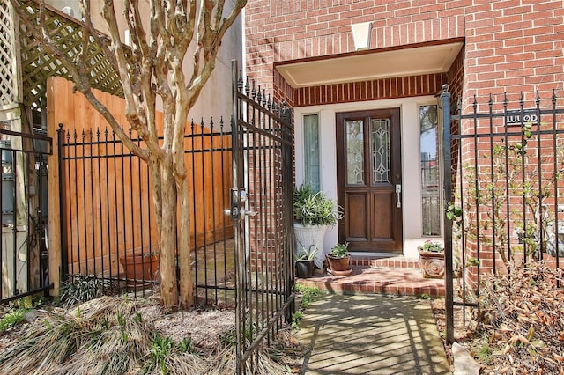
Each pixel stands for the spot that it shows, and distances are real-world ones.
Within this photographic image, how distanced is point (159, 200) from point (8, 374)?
65.6 inches

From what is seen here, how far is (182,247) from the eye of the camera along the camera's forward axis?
3.33 metres

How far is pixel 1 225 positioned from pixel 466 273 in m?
4.87

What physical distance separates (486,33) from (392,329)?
3.16 metres

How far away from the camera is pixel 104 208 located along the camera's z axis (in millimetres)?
4852

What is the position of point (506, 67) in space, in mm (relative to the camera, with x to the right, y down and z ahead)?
(2316, -1242, 3607)

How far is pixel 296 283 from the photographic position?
4.32 metres

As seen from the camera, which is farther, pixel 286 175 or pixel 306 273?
pixel 306 273

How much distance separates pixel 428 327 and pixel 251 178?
266 cm

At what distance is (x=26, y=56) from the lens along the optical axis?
3.86 metres

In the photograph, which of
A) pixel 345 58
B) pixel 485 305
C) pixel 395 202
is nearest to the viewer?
pixel 485 305

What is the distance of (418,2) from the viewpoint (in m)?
3.94

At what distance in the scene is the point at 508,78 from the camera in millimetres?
3607

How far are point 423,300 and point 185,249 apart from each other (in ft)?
8.55

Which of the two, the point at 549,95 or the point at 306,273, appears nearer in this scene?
the point at 549,95

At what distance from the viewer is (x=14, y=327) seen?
3.26m

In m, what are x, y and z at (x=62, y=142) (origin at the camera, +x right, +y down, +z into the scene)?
(-2.55, -0.53, 4.05)

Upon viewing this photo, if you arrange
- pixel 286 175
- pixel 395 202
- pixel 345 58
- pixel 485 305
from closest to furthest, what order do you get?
pixel 485 305 → pixel 286 175 → pixel 345 58 → pixel 395 202

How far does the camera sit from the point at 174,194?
3.35 metres

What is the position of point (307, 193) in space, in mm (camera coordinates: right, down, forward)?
(371, 82, 4988)

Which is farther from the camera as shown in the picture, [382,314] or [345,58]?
[345,58]

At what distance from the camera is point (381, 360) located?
2.65 m

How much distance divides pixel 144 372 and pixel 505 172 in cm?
327
